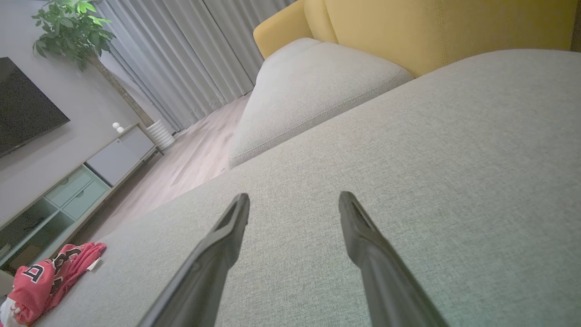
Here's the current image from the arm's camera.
Measured from the camera, the farther of the spot at pixel (491, 177) and the spot at pixel (187, 244) is the spot at pixel (187, 244).
The spot at pixel (60, 151) is at a depth of 2.125 m.
When the spot at pixel (294, 307) and the spot at pixel (180, 49) are compared by distance to the camera, the closer is the spot at pixel (294, 307).
Seen from the camera, the spot at pixel (440, 169) lies at a depth of 0.205 m.
The 3D distance between the spot at pixel (294, 307) and the spot at pixel (60, 151) comes to 3.023 m.
The image puts the spot at pixel (352, 53) at a depth of 0.797 m.
